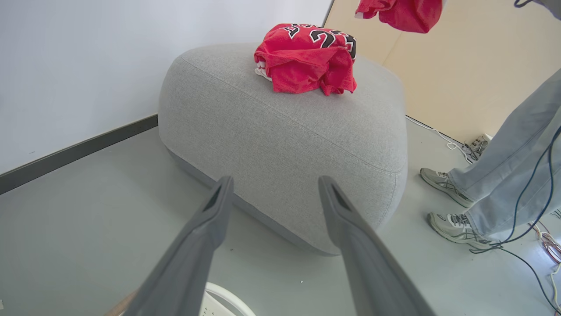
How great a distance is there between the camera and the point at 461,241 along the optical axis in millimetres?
737

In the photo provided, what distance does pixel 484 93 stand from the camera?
1.451 metres

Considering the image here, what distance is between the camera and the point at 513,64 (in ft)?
4.322

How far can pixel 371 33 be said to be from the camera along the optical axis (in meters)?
1.542

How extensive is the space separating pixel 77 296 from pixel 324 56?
582 mm

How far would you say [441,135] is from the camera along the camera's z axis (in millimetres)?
1651

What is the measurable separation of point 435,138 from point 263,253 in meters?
1.640

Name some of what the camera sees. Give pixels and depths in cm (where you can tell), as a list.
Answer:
- jersey (307, 62): 34.3 cm
- seat (285, 132): 36.3 cm
- dark cable (518, 212)

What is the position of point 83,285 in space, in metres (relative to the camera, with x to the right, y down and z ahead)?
(-0.344, 0.237, 0.346)

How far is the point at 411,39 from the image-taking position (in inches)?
57.39

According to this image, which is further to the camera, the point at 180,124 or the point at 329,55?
the point at 180,124

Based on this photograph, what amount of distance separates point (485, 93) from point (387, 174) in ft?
5.738

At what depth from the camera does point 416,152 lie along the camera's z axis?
4.107 feet

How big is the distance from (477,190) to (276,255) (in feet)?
2.957

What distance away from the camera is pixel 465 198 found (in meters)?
0.928

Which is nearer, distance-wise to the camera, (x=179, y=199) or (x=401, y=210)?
(x=179, y=199)

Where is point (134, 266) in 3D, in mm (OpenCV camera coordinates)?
(-281, 223, 396)

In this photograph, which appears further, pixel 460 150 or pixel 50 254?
pixel 460 150
